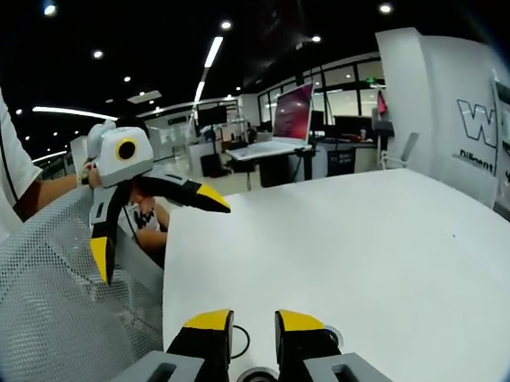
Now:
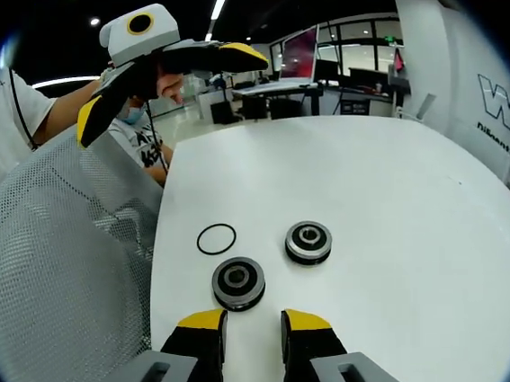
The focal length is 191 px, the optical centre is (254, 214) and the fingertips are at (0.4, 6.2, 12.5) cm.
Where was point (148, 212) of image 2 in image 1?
[149, 294]
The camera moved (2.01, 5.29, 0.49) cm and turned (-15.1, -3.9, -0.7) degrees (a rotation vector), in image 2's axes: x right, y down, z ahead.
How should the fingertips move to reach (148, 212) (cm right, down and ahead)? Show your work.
Match in image 1: (149, 294)
Lens distortion: too large to triangulate
Depth ≈ 26.0 cm
Right of the camera ≈ -16.1 cm
Down from the camera ≈ -0.4 cm
From the fingertips = (right, down, depth) − fingertips = (-16.1, -0.4, 26.0) − (0.4, 6.2, 12.5) = (-16.5, -6.6, 13.5) cm
Would closing now pinch that exact spot? no
